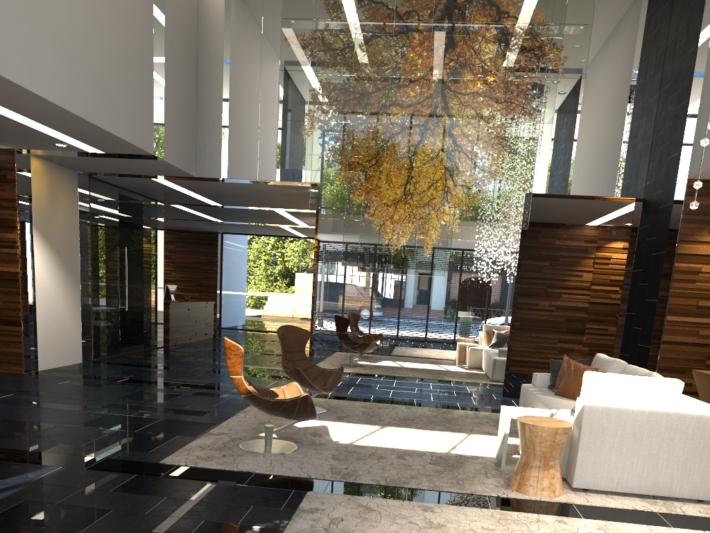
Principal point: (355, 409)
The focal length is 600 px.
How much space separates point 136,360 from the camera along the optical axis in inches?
390

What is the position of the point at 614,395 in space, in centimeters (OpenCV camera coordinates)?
(193, -11, 445)

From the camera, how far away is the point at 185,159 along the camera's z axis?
26.7 ft

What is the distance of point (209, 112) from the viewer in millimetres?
8345

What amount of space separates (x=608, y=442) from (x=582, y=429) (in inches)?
8.1

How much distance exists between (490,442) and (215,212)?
917cm

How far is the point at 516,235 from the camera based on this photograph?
26.8 feet

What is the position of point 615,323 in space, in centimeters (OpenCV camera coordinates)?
(480, -160, 1101)

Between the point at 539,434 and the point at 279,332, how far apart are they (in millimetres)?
3404

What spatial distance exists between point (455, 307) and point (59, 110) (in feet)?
17.2

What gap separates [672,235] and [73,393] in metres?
7.09

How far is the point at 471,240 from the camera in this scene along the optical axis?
825 cm

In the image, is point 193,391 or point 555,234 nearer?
point 193,391

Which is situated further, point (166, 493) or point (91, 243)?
point (91, 243)

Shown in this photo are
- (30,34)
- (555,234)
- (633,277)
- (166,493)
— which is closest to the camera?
(166,493)

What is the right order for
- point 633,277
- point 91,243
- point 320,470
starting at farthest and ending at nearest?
1. point 91,243
2. point 633,277
3. point 320,470

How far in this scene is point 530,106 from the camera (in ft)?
23.0

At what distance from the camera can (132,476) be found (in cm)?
412

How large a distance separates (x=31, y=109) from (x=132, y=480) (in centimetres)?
387

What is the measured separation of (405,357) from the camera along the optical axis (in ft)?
28.4

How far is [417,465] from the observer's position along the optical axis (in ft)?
15.8

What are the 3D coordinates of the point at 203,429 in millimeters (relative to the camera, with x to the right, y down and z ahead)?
(-1406, 182, 5549)
